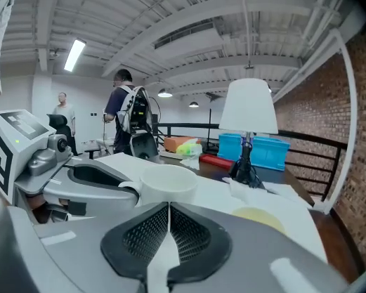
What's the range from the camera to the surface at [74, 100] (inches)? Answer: That's 84.2in.
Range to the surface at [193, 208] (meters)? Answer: 0.090m from the camera.
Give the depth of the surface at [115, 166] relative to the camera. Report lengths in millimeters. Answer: Estimated at 288mm.
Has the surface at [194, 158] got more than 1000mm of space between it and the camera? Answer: no
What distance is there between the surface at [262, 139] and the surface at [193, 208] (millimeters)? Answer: Around 613mm.
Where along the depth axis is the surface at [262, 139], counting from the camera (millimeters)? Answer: Approximately 523mm.
